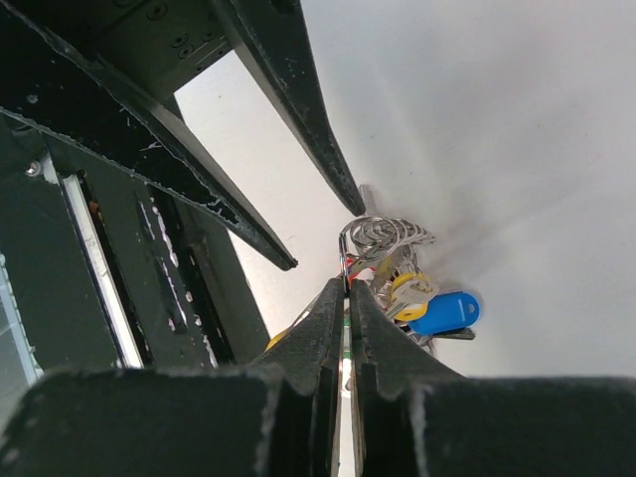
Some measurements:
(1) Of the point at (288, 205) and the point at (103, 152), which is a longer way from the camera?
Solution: The point at (288, 205).
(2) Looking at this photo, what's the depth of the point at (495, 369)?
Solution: 27.0 cm.
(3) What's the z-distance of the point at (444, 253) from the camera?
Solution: 28.4 cm.
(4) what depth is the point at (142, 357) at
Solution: 30.2 cm.
